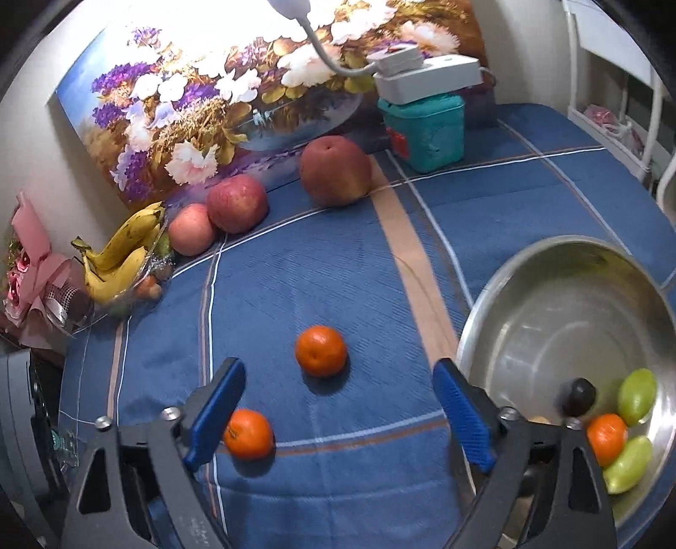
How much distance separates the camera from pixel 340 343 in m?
0.175

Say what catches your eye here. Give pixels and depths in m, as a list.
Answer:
- metal bowl [499,304]: 0.146 m

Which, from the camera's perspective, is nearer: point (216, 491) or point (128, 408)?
point (216, 491)

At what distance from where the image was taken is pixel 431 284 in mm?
189

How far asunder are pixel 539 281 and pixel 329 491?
21.6 cm

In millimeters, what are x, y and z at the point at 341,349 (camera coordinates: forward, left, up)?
(173, -3, -40)

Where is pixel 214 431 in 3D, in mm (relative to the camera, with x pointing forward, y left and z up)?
(75, 43, -50)

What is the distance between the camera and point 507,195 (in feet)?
0.688

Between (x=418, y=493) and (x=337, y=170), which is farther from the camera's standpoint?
(x=337, y=170)

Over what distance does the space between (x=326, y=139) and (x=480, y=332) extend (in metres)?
0.231

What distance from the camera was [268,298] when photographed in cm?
23.7

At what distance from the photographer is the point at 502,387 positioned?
0.140 metres

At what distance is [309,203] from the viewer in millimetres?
290

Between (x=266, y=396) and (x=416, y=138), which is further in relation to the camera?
(x=416, y=138)

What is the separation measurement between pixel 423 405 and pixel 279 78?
358 mm

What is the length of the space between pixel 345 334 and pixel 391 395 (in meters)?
0.058

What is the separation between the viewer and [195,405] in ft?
0.243

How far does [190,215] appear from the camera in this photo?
287 mm
